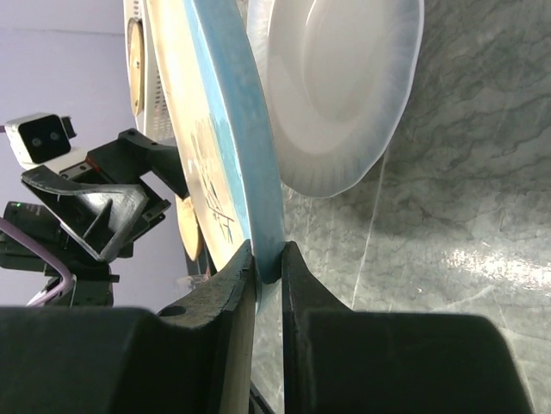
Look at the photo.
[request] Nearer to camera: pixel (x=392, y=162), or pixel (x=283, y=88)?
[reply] Pixel (x=392, y=162)
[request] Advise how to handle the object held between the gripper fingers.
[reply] Keep a steady, gentle grip on its edge and lower it slowly so it doesn't slip or knock anything.
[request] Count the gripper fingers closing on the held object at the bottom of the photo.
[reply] There are two gripper fingers.
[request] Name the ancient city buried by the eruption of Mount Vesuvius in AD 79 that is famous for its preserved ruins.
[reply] Pompeii
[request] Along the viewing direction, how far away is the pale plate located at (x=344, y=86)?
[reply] Roughly 0.218 meters
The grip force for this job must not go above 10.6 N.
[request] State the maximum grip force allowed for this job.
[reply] The maximum grip force allowed is 10.6 N.
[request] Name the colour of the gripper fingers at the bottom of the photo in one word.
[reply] Black
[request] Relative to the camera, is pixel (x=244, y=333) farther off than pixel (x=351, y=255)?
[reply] Nope
